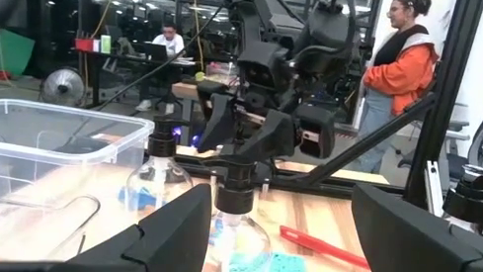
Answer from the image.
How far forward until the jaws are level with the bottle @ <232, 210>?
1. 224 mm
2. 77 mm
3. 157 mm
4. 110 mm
4
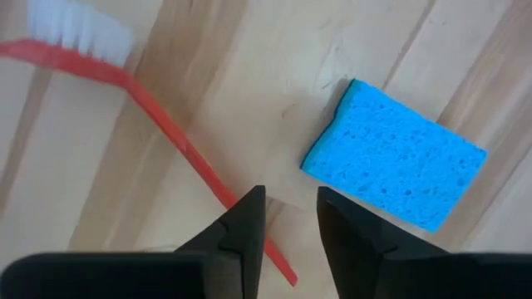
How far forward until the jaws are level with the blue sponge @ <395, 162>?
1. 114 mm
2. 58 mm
2
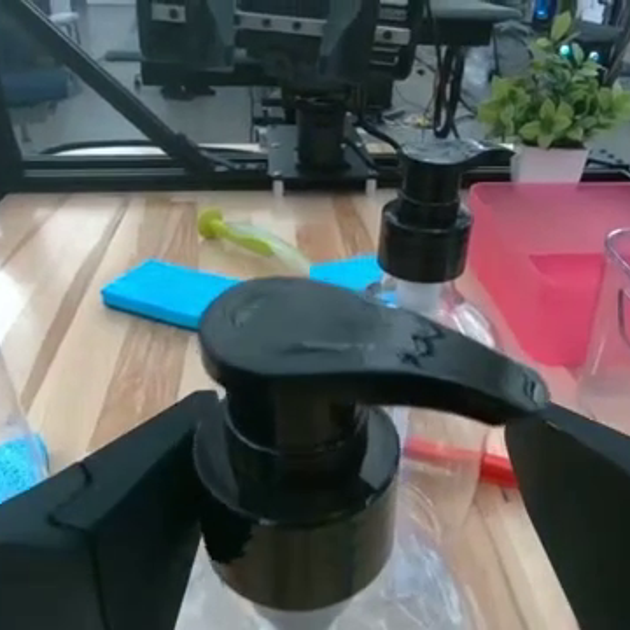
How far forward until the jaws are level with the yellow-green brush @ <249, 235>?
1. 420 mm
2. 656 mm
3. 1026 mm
1
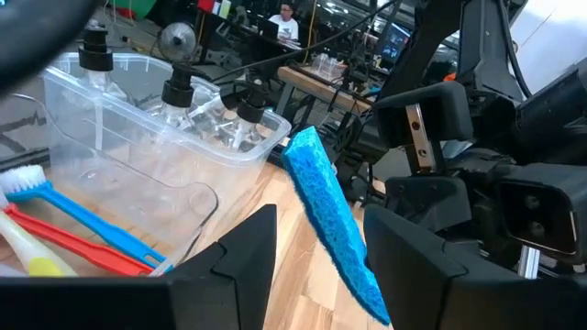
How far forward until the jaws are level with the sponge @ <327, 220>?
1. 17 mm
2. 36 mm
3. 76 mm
1
